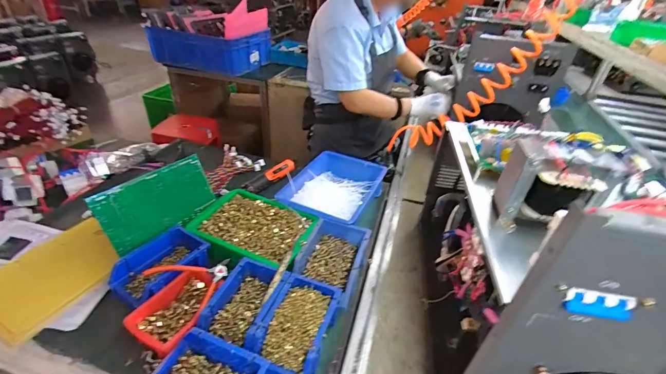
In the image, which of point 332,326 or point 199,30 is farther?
point 199,30

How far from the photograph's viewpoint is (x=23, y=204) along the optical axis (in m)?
0.880

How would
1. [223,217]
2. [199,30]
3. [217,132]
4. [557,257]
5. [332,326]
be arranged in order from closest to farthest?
1. [557,257]
2. [332,326]
3. [223,217]
4. [199,30]
5. [217,132]

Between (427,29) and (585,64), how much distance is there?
3.543 ft

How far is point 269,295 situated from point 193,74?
191.9 cm

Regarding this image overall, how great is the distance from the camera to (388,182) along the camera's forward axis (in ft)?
3.404

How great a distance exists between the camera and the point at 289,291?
0.588 m

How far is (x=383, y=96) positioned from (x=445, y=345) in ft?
2.385

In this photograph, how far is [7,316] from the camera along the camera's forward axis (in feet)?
2.018

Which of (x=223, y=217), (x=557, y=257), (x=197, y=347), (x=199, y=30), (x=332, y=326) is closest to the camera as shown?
(x=557, y=257)

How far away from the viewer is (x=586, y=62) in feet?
7.088

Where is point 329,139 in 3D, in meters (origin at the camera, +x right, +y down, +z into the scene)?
(-0.015, -0.189, 1.308)

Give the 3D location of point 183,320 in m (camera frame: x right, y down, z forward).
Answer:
(-0.268, 0.238, 0.582)

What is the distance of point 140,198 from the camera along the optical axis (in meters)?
0.679

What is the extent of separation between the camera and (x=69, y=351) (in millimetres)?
551

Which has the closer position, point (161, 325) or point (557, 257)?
point (557, 257)

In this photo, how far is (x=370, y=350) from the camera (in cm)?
60.0

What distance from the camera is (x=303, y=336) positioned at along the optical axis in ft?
1.694

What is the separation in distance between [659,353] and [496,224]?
20.3 cm

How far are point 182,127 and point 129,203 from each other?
144.9 centimetres

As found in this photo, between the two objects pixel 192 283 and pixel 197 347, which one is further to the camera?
pixel 192 283

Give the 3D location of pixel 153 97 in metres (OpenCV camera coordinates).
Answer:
(-1.330, -0.666, 2.420)

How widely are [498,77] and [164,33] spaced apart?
1.724m
